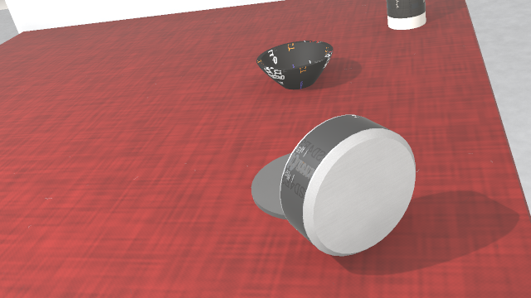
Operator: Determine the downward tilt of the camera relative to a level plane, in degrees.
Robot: 29 deg
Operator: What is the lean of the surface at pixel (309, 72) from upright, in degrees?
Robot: 33 deg
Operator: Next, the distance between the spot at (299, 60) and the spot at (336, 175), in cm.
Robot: 33.2 centimetres
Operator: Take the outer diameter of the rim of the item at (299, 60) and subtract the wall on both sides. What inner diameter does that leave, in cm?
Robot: 7.4 centimetres
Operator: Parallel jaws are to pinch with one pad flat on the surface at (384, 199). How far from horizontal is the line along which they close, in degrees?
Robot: 0 deg
